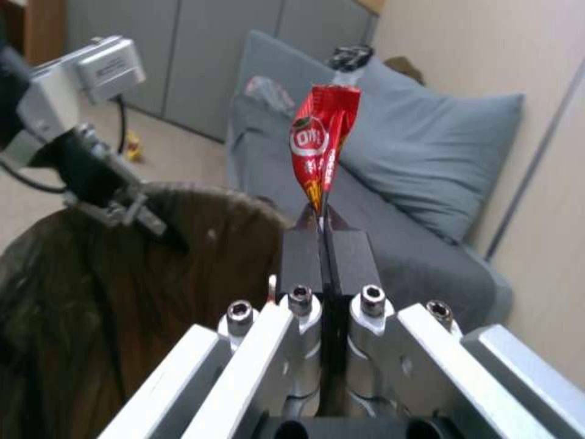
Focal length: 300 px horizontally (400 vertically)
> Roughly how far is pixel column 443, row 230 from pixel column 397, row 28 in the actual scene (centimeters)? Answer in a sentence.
The estimated distance from pixel column 397, row 28 to pixel column 443, row 230 is 111.1 cm.
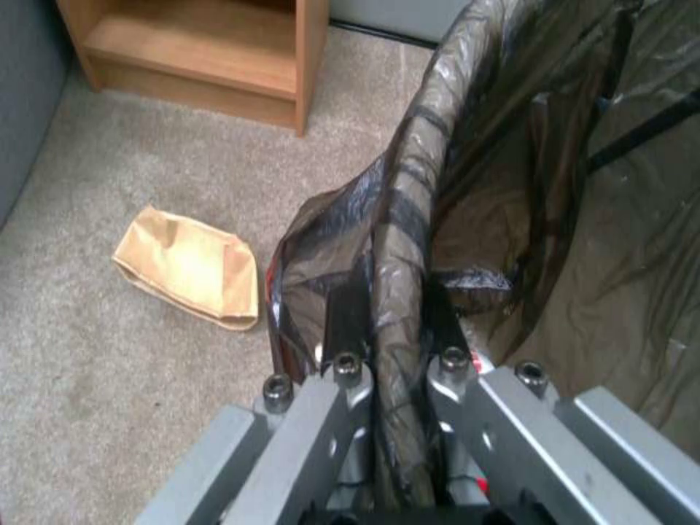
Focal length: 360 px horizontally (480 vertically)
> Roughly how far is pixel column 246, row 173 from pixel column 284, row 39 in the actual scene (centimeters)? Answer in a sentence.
The estimated distance from pixel column 284, row 39 to pixel column 246, row 173 is 21.6 cm.
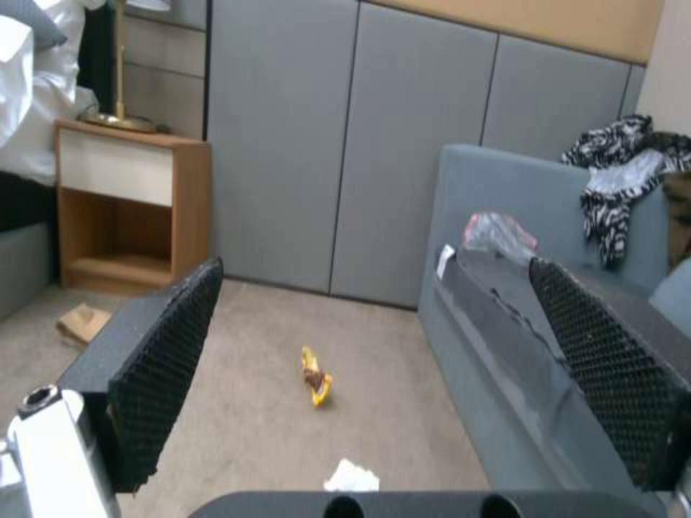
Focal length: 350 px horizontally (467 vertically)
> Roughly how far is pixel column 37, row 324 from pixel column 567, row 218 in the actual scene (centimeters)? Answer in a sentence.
The estimated distance from pixel column 567, row 218 to pixel column 37, row 324 is 181.1 cm.
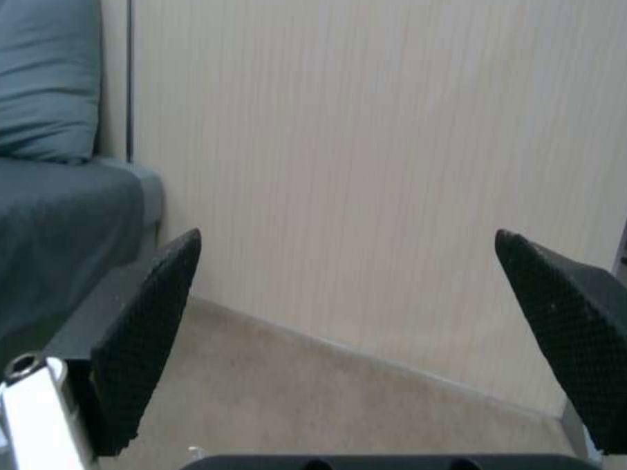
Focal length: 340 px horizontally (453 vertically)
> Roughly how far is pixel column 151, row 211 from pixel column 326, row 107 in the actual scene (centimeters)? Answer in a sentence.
The estimated distance from pixel column 326, row 107 to pixel column 151, row 211 is 56.5 cm.
